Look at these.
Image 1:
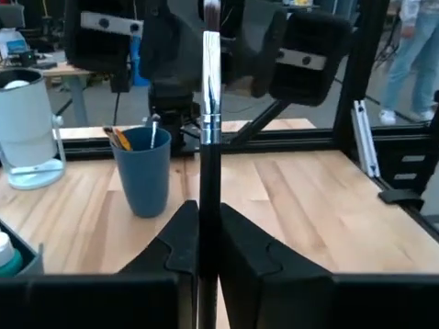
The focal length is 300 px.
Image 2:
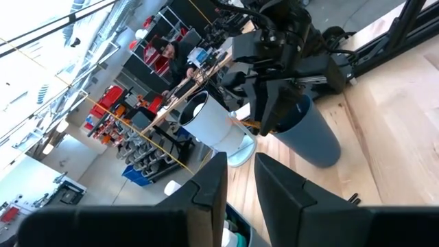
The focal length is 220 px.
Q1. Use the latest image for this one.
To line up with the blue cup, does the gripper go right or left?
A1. Right

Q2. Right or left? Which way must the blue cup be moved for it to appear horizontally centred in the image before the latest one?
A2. Right

